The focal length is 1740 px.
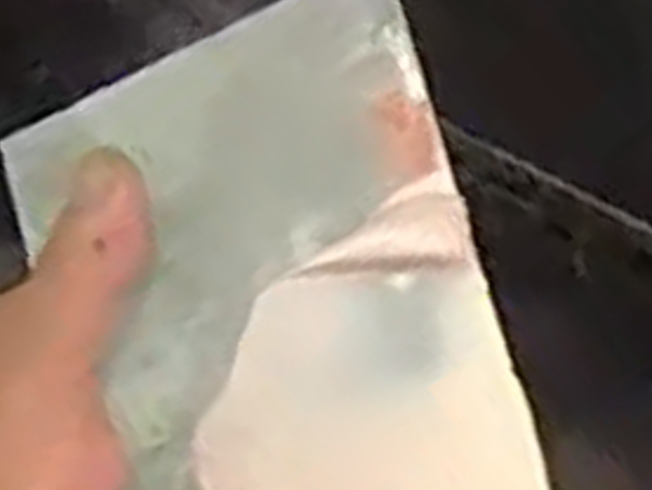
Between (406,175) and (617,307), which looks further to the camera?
(617,307)

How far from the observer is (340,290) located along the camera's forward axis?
0.399 meters

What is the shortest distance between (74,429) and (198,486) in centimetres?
3.5

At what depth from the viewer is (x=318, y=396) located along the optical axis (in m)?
0.393

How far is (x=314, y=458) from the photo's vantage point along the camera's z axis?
39.0 centimetres

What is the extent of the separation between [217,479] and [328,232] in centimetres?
6.2

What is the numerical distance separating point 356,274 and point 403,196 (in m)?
0.021

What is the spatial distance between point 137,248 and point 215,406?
4.1 cm

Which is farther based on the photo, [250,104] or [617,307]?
[617,307]

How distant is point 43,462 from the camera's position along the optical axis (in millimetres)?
371

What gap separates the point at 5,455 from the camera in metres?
0.372

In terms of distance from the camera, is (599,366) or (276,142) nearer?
(276,142)

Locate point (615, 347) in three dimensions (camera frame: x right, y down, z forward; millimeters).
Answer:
(137, 49, 830)

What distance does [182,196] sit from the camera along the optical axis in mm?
404

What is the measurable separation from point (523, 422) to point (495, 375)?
12 mm

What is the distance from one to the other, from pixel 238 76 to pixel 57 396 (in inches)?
3.44

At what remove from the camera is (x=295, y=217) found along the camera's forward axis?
40.2 cm

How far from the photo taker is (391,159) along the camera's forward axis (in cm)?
40.3

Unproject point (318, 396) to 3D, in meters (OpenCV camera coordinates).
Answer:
(-0.002, 0.034, 0.393)

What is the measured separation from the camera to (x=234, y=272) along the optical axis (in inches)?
15.75

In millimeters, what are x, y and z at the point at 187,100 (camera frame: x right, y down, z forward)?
(-33, -34, 408)
